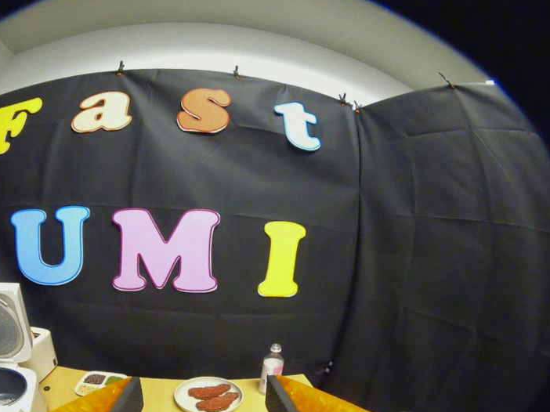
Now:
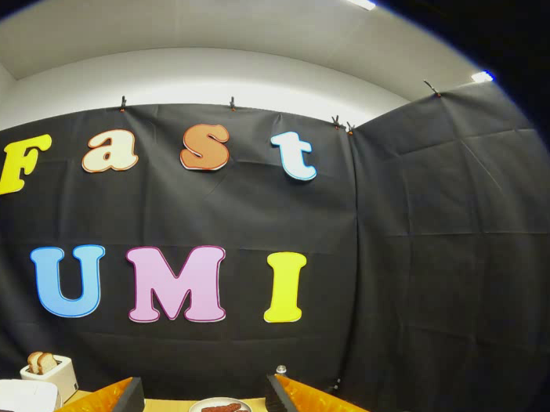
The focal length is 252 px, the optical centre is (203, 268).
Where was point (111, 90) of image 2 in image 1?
[110, 59]
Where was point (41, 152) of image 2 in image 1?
[30, 114]
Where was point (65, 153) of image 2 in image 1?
[55, 115]
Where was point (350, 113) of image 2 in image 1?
[358, 94]
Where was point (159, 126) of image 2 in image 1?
[157, 89]
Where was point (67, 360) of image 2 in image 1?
[46, 333]
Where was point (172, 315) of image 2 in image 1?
[159, 283]
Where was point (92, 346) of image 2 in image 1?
[72, 316]
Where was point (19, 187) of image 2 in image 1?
[4, 150]
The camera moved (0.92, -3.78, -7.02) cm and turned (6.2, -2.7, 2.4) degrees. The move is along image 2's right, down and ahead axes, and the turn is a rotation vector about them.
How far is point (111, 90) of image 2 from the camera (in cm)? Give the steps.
Same point in image 1: (110, 59)
Lens distortion: too large to triangulate
Depth by eye ≈ 97.4 cm
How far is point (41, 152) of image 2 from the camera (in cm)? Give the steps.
Same point in image 1: (30, 114)
Lens distortion: too large to triangulate
Depth by eye ≈ 85.6 cm
